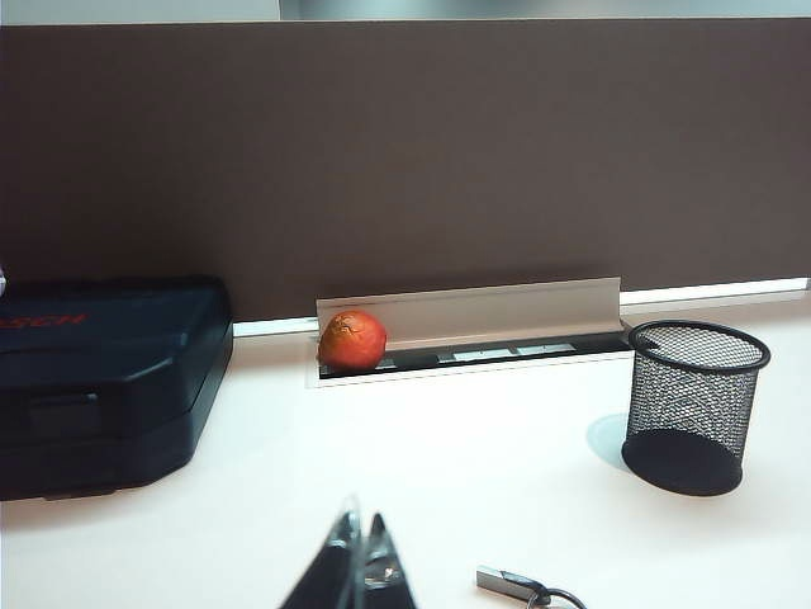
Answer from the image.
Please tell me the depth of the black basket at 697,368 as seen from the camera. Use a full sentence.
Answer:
From the lens, the black basket at 697,368 is about 0.373m away.
